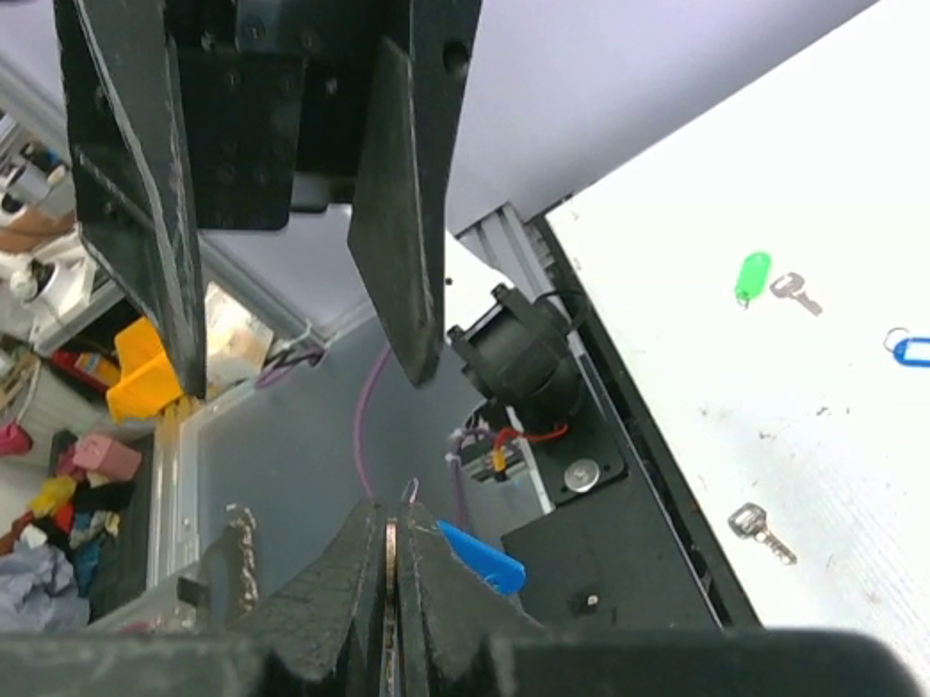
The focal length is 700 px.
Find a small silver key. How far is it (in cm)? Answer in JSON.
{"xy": [750, 517], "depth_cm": 50.4}
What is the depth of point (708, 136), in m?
0.70
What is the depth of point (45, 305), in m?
1.34
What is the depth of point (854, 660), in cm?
3.3
